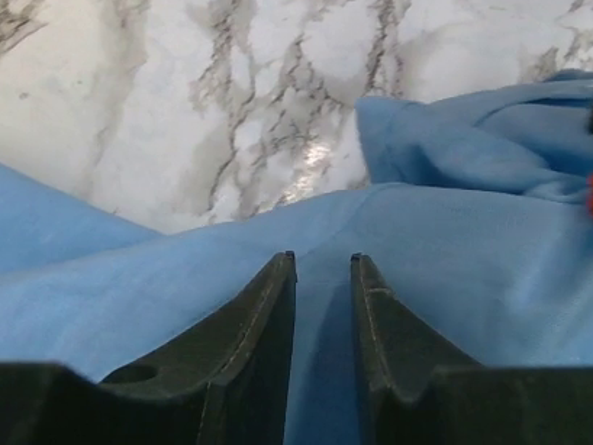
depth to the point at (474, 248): 14.2 cm
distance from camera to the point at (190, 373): 7.8 cm
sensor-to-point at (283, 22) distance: 34.7 cm
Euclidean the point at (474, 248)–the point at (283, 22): 24.8 cm
